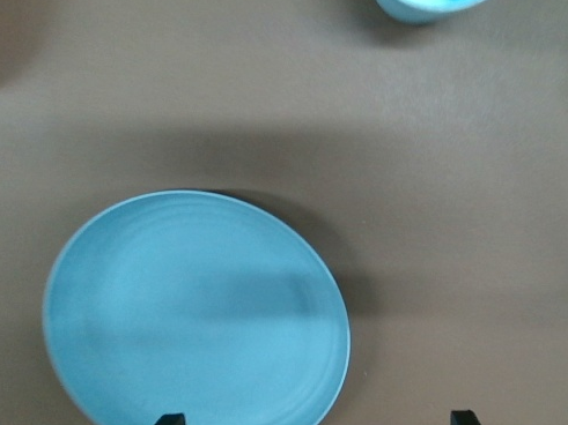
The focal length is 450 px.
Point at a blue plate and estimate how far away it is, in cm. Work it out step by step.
Position in the image: (198, 321)
Edges: (48, 282), (346, 371)
Span in pixels = √((346 − 48)² + (371 − 282)²) = 311 px
Real span ≈ 20.5 cm
Distance from the camera = focal length × real span ÷ span in pixels = 450 × 20.5 ÷ 311 = 29.7 cm
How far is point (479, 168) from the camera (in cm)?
28.5
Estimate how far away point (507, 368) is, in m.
0.324
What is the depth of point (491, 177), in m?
0.286
